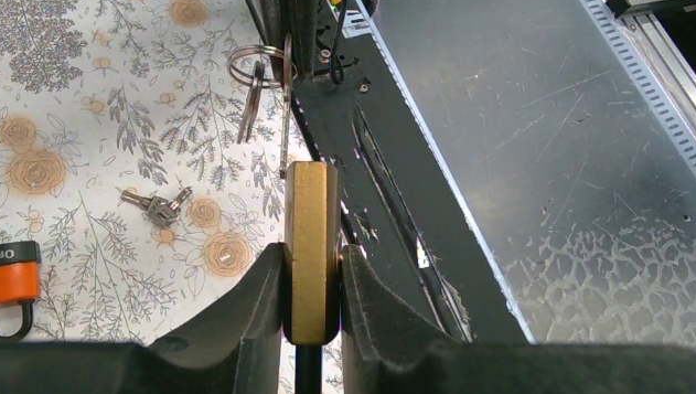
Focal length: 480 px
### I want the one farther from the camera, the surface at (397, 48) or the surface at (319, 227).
the surface at (397, 48)

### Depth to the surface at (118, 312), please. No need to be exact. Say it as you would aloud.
fourteen inches

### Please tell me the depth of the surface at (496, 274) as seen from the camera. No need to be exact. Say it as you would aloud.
nineteen inches

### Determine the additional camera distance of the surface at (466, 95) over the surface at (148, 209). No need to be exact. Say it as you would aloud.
six inches

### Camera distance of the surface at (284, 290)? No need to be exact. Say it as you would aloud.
five inches

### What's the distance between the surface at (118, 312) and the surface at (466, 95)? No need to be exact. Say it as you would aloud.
seventeen inches

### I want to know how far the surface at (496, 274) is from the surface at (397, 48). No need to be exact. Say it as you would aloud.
eleven inches

